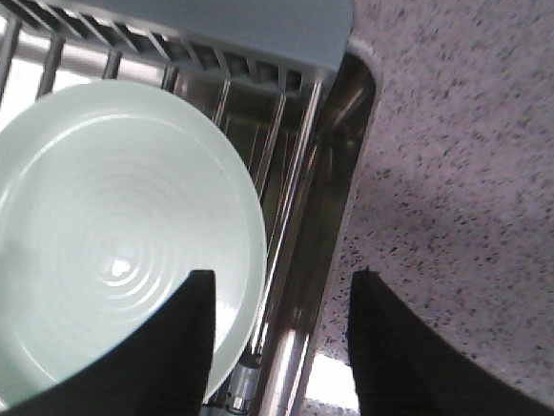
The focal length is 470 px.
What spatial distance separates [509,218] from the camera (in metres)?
0.21

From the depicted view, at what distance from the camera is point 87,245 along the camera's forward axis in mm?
269

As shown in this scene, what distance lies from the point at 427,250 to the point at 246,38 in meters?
0.12

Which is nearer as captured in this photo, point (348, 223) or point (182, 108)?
point (348, 223)

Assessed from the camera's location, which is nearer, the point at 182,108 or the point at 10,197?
the point at 182,108

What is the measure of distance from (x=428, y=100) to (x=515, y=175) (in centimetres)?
5.1

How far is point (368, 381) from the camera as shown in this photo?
100mm

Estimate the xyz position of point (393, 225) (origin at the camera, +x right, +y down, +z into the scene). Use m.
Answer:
(0.053, 0.008, 0.214)

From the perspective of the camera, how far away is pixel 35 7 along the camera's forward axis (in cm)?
23.1

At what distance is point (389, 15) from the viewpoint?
0.697 feet

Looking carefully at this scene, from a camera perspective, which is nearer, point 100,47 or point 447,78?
point 447,78

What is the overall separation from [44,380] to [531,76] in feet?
0.96

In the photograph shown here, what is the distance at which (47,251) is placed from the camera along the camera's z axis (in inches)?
10.76

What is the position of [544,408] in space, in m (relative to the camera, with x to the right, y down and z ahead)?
(0.037, 0.027, 0.066)

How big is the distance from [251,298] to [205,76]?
0.406 ft

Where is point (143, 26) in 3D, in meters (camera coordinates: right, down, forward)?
(-0.061, -0.083, 0.215)

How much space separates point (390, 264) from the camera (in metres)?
0.21

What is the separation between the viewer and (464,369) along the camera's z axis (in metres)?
0.08

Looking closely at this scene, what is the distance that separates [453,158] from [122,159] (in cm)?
17.2

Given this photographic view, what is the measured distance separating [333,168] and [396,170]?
33mm

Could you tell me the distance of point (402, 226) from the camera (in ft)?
0.70
